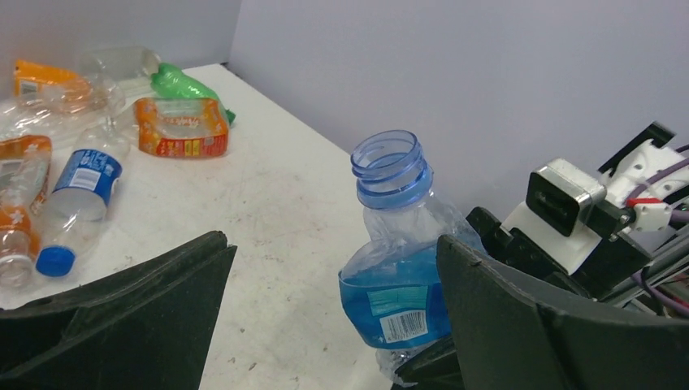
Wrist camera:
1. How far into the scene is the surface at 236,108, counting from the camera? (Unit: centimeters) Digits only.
76.1
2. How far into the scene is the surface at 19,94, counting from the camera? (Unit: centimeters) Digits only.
49.9
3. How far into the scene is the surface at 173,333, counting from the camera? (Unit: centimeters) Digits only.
10.2
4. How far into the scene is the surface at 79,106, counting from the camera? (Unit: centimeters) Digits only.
53.7
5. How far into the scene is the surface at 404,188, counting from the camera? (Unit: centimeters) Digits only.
15.2
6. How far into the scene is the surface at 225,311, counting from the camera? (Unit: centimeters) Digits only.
43.5
